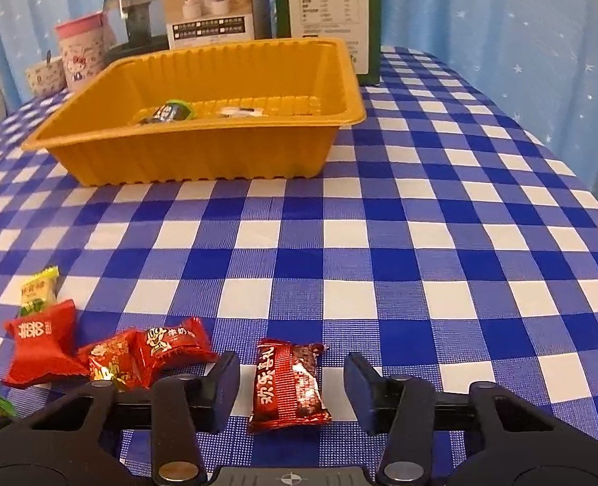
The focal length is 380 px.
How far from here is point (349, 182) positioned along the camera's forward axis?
11.39 inches

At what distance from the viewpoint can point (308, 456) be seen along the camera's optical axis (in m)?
0.139

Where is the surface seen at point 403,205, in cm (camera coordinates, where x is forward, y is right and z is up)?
(26.5, 7.4, 2.7)

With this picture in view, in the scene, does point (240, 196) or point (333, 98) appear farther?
point (333, 98)

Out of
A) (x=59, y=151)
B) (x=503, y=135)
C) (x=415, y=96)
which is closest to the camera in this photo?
(x=59, y=151)

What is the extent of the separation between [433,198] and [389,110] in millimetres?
162

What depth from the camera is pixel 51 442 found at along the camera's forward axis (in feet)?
0.175

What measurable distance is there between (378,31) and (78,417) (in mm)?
478

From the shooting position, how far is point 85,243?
0.249 m

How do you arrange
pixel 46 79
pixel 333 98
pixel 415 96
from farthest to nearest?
1. pixel 46 79
2. pixel 415 96
3. pixel 333 98

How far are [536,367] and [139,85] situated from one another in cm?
46.8

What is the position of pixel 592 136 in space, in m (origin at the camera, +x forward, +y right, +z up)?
(0.680, 0.685, 0.262)

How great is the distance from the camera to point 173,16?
474 mm

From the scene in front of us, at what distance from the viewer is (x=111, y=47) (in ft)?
1.845

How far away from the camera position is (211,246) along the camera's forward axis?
24.0 cm

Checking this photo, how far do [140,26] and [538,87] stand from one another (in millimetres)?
773

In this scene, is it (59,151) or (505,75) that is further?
(505,75)

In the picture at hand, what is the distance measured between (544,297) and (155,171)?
293 millimetres

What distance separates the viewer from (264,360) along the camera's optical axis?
0.162 m

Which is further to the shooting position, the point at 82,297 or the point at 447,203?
the point at 447,203

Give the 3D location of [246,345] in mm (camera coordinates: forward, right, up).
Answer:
(183, -26, -50)

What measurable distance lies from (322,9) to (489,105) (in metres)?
0.230

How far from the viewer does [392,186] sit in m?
0.283
